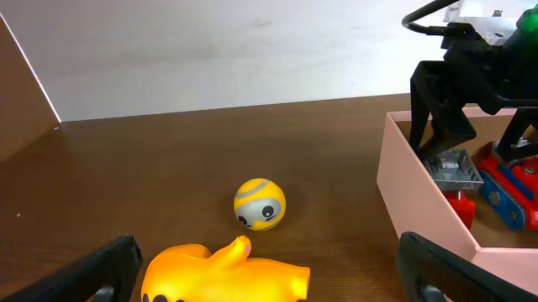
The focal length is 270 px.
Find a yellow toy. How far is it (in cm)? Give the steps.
Position in the image: (191, 276)
Edge pixels: (147, 268), (308, 268)
Size in pixels = 308 − 147 = 161 px
Real size ≈ 13.2 cm
Depth = focal length × real size ÷ size in pixels = 270 × 13.2 ÷ 161 = 22.1 cm
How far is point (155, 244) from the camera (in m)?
0.316
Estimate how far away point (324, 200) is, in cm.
34.8
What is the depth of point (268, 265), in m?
0.229
